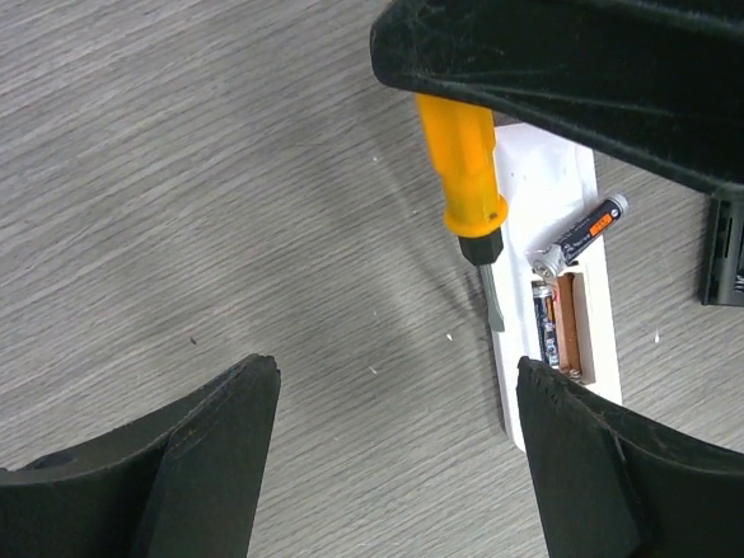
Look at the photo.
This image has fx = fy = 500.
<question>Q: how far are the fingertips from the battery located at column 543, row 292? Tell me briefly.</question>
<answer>The battery located at column 543, row 292 sits 86 mm from the gripper's fingertips.</answer>
